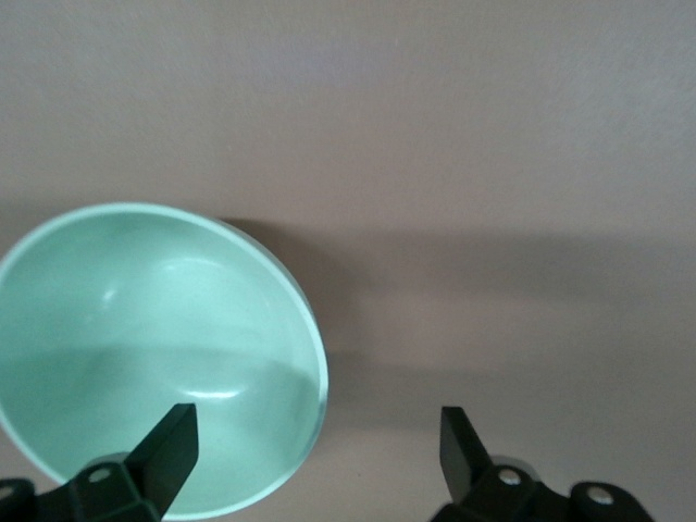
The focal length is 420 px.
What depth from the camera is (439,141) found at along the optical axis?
19.3 centimetres

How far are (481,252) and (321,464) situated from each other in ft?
0.488

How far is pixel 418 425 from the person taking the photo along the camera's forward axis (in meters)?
0.231

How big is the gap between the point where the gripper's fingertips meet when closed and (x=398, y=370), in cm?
6.9

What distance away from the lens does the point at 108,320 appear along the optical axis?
0.208 meters

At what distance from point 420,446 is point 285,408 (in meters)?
0.084

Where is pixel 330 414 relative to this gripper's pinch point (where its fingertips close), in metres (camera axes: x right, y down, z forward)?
(-0.001, 0.024, 0.067)

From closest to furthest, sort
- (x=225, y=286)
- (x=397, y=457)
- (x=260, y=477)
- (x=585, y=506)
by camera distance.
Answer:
(x=585, y=506) < (x=260, y=477) < (x=225, y=286) < (x=397, y=457)

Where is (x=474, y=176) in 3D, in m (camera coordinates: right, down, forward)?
(0.058, -0.040, 0.197)

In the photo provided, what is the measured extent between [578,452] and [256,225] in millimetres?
215

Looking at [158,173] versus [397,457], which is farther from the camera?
[397,457]

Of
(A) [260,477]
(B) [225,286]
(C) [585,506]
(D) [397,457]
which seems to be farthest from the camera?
(D) [397,457]

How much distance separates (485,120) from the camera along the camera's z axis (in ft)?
0.624

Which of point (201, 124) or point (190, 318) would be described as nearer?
point (201, 124)

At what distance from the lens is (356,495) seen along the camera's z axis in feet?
0.800

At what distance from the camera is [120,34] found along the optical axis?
0.185 meters

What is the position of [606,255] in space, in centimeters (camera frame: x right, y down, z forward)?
(12.5, -0.4, 20.4)

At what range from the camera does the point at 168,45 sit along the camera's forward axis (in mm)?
186

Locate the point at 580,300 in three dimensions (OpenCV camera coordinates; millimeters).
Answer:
(115, 19, 210)

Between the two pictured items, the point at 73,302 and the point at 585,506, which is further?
the point at 73,302

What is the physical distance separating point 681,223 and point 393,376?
6.27 inches

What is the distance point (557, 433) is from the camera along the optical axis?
0.754 ft

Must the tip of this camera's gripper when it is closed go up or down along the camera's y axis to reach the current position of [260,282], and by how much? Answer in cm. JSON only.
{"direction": "up", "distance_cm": 5.0}

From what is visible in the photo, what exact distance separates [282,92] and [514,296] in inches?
5.85

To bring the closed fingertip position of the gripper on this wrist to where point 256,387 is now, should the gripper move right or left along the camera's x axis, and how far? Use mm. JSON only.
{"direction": "left", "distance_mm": 38}

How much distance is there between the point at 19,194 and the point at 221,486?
171 millimetres

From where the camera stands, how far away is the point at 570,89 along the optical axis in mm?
186
